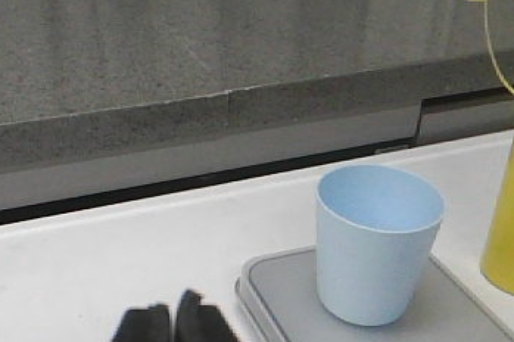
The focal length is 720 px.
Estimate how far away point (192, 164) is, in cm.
66.3
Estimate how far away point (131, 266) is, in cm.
57.1
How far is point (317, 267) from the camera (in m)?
0.472
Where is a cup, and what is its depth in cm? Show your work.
Pixel: (380, 213)
Endpoints: (379, 165), (379, 325)
Apparent size = 325 - 165 = 160 px
True size ≈ 10.1 cm
Distance = focal length · true size / apparent size = 720 · 10.1 / 160 = 45.5 cm
